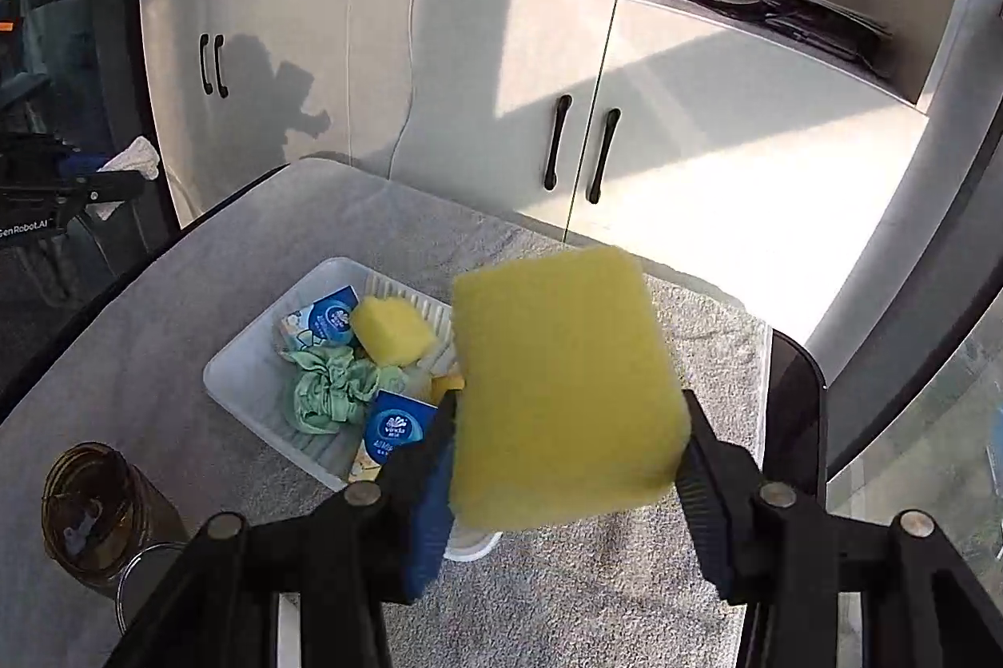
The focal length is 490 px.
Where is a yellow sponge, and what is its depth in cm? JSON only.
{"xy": [572, 420], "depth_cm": 10.0}
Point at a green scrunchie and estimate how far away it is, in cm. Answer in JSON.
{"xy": [336, 384], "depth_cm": 34.3}
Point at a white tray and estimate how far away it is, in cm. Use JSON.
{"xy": [248, 380], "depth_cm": 35.8}
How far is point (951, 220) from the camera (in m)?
0.433
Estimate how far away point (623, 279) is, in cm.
12.7
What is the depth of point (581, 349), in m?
0.113
